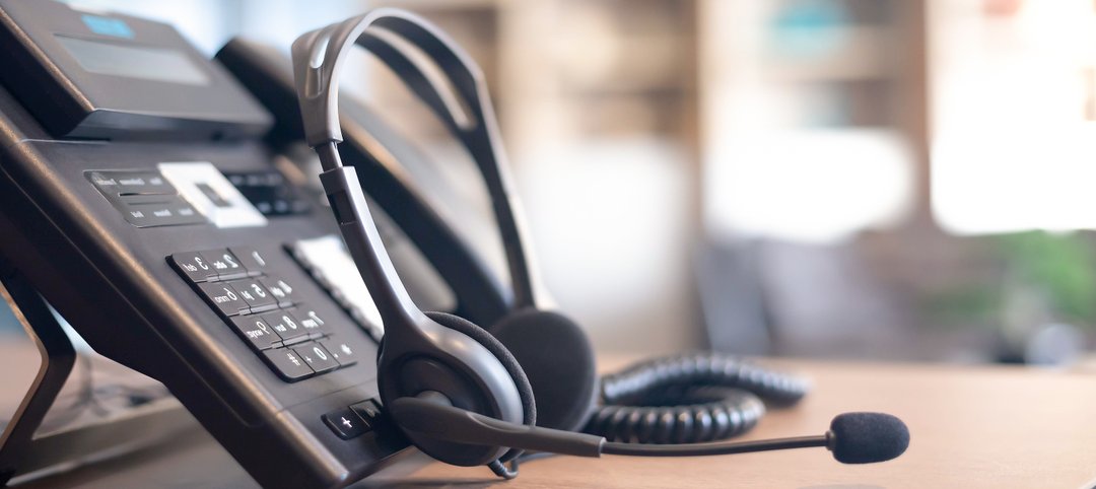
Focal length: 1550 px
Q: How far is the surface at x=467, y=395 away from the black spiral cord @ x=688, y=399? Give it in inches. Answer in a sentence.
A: Going straight from the surface at x=467, y=395 to the black spiral cord @ x=688, y=399 covers 9.0 inches.
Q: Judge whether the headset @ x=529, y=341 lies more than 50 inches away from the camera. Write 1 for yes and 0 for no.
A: 0
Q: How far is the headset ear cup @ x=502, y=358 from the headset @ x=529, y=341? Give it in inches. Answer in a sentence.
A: The estimated distance from the headset @ x=529, y=341 to the headset ear cup @ x=502, y=358 is 2.8 inches.
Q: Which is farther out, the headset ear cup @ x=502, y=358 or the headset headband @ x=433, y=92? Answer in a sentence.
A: Of the two, the headset ear cup @ x=502, y=358 and the headset headband @ x=433, y=92, the farther is the headset headband.
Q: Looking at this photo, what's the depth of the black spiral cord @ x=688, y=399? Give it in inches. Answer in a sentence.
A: The range from the camera to the black spiral cord @ x=688, y=399 is 30.2 inches.
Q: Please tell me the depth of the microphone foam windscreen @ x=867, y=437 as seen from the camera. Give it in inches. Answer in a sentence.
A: The camera is separated from the microphone foam windscreen @ x=867, y=437 by 22.9 inches.
